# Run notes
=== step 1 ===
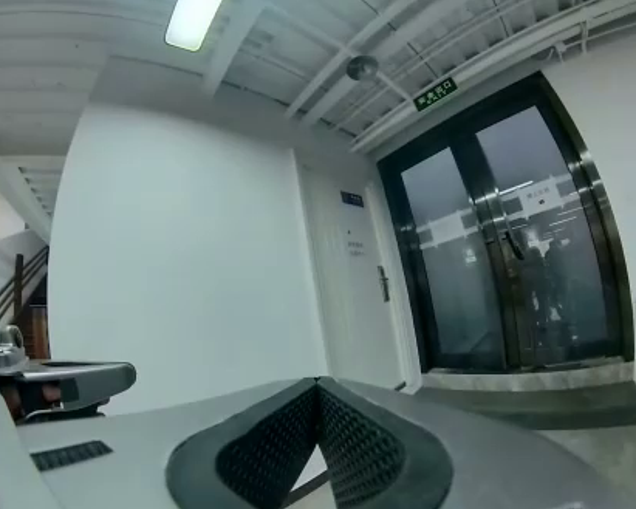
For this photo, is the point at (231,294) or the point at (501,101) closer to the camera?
The point at (231,294)
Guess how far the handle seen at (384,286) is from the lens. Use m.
Roughly 2.10 m
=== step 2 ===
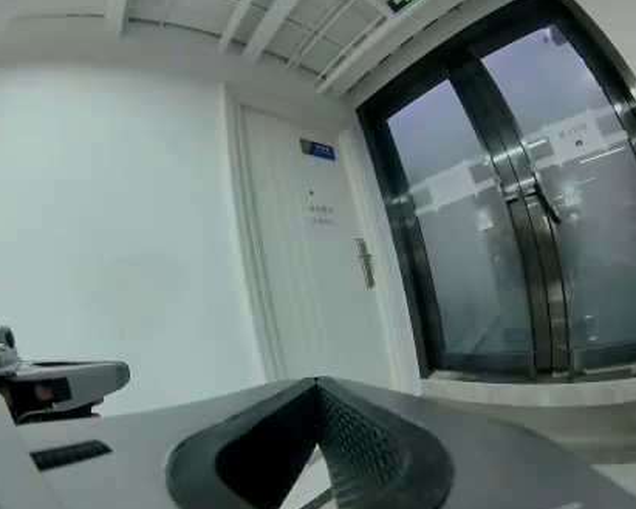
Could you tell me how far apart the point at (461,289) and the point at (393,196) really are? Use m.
Roughly 0.89 m
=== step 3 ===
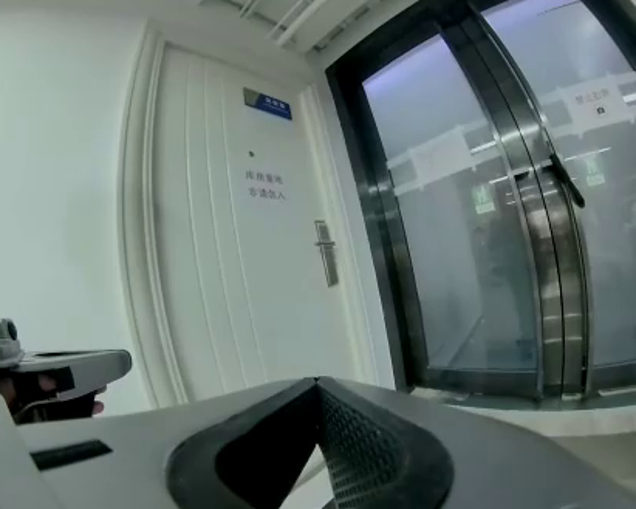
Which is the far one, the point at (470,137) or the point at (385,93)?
The point at (385,93)
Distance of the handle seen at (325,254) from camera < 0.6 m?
No
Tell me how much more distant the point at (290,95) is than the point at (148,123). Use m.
Roughly 0.57 m
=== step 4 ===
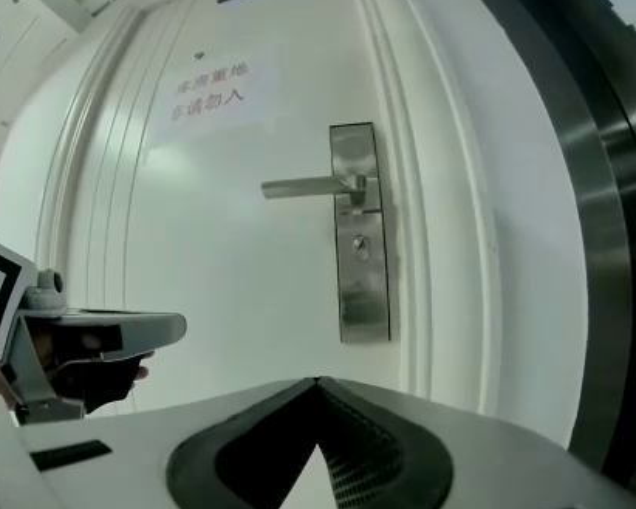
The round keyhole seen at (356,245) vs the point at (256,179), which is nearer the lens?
The round keyhole seen at (356,245)
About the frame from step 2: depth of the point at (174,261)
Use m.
Roughly 0.80 m
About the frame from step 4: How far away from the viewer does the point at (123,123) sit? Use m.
Roughly 0.45 m
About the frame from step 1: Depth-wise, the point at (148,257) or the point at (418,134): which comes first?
The point at (148,257)
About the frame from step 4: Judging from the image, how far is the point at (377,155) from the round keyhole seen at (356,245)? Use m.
Roughly 0.15 m
